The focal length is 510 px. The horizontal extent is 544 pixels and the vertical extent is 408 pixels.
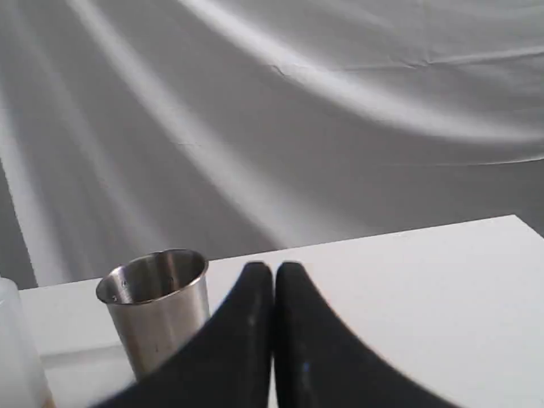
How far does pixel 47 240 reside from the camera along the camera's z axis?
3.387 feet

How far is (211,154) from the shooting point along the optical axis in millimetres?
1036

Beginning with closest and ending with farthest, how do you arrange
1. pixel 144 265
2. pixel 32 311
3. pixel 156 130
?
pixel 144 265 → pixel 32 311 → pixel 156 130

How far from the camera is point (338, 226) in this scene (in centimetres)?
116.0

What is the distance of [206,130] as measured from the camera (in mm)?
1016

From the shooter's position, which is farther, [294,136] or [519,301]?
[294,136]

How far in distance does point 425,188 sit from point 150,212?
62.1cm

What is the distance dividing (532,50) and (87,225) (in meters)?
1.01

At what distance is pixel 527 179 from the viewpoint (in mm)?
1219

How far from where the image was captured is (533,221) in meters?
1.27

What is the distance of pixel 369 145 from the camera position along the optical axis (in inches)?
43.49

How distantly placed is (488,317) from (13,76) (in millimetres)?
861

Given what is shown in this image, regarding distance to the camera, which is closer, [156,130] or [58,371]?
[58,371]

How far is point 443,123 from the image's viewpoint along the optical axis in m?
1.12

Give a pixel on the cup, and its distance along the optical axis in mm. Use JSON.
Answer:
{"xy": [154, 309], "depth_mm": 374}

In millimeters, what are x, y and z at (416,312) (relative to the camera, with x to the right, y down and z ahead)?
(146, 110, 518)

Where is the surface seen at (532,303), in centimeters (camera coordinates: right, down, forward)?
(25.4, 9.7, 50.0)

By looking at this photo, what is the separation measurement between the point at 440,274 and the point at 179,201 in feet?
2.04
